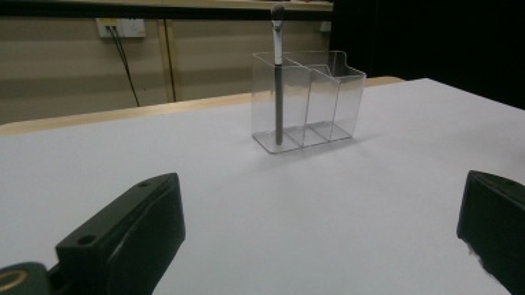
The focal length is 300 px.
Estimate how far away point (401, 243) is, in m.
0.24
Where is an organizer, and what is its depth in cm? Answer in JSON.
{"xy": [322, 83], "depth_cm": 32.6}
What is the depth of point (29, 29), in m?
1.03
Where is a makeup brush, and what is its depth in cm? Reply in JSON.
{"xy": [278, 26], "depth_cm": 26.7}
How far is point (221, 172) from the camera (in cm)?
30.5
